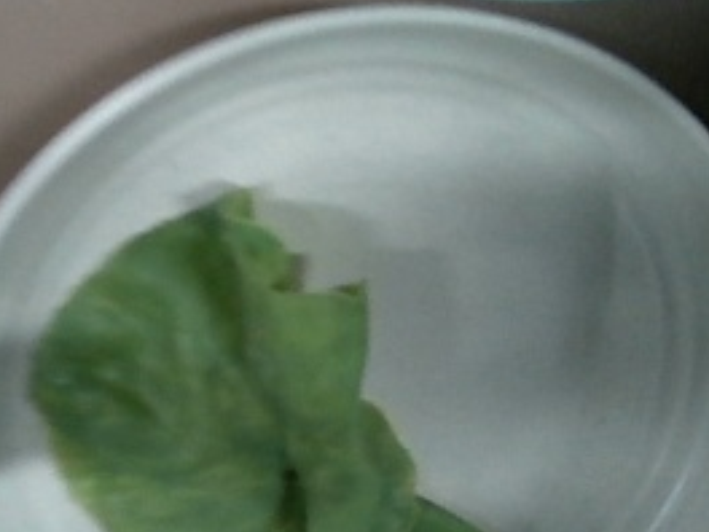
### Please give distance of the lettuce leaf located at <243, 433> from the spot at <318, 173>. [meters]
Approximately 0.061 meters.

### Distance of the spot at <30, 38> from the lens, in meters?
Roughly 0.212 meters from the viewpoint.

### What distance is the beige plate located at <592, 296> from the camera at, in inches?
Its depth is about 10.1 inches.

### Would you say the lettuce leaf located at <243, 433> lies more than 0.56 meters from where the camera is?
Nope.

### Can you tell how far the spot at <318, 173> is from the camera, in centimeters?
Around 23.0 centimeters.

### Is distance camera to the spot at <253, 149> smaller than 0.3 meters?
Yep.

